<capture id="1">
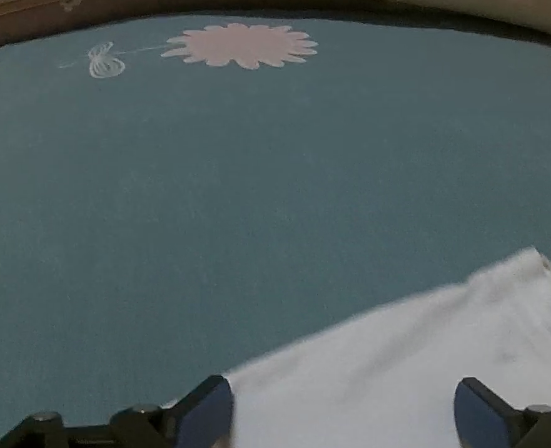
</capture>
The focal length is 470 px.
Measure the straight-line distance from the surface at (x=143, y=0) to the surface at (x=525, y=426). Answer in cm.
59.8
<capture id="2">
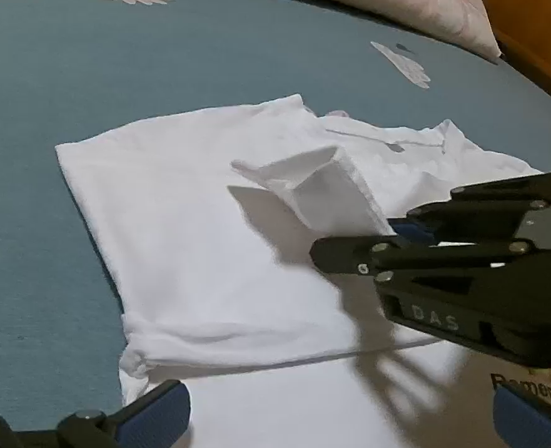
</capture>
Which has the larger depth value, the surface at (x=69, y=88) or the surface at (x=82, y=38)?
surface at (x=82, y=38)
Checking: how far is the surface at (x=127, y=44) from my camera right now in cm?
39.9
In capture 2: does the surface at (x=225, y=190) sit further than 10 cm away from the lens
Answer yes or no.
Yes
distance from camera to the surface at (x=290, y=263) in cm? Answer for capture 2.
23.2
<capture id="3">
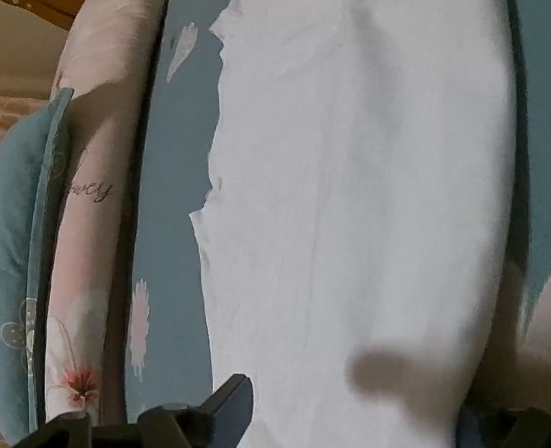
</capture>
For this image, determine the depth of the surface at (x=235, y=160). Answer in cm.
32.8
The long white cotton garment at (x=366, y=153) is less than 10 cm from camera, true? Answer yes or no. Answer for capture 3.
No
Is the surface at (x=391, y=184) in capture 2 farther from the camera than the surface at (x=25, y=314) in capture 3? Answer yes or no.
No
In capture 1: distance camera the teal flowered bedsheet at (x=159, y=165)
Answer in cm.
26.5
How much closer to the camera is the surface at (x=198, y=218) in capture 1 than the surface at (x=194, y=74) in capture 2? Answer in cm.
16.1
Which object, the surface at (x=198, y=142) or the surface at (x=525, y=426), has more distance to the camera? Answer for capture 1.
surface at (x=198, y=142)
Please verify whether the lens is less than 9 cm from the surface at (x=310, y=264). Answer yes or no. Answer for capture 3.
No
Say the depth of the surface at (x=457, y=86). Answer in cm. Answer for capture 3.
15.1
